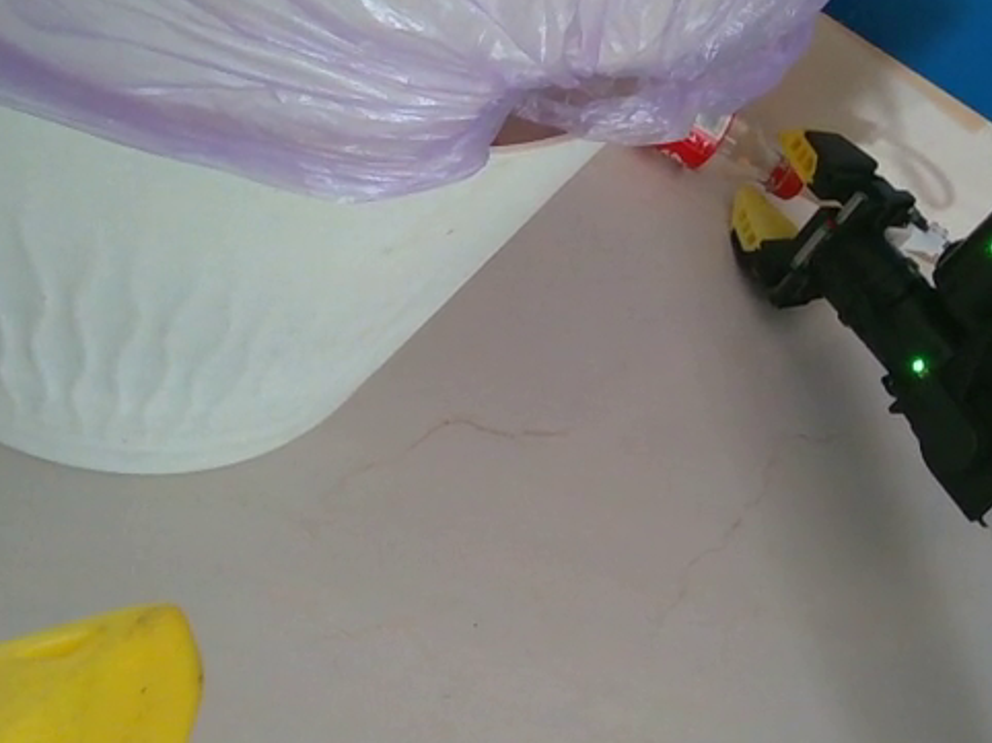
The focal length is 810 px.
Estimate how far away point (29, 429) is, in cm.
28.6
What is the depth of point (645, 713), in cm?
39.7
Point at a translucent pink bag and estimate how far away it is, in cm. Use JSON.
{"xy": [326, 23], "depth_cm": 11.7}
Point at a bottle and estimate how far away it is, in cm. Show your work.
Position in the image: (741, 143)
Endpoints: (729, 168), (745, 119)
Apparent size = √((745 − 729)² + (168 − 119)²) = 52 px
True size ≈ 4.1 cm
Depth = focal length × true size / apparent size = 810 × 4.1 / 52 = 63.9 cm
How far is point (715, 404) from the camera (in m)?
0.517
